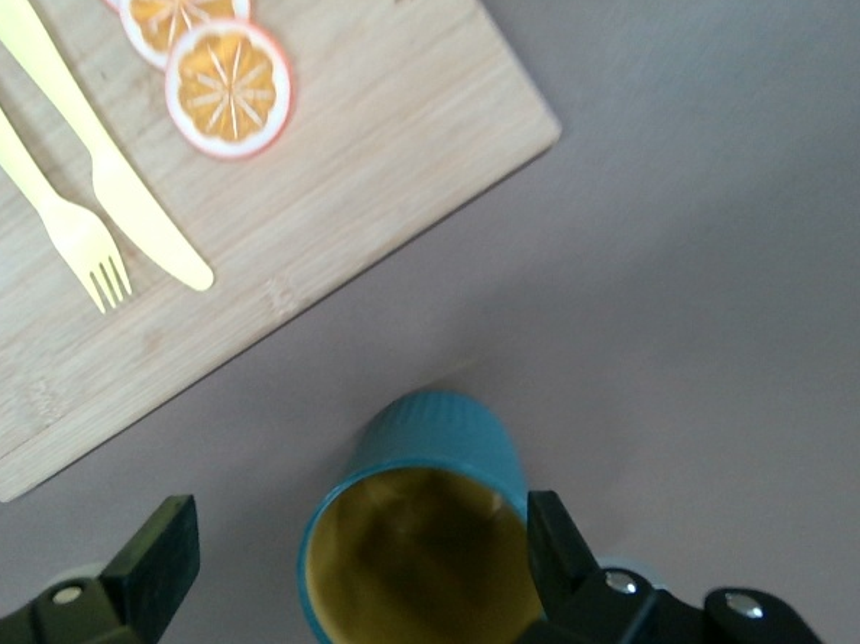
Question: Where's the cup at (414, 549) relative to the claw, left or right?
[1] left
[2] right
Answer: [2] right

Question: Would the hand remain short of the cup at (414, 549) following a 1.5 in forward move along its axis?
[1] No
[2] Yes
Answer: [2] Yes

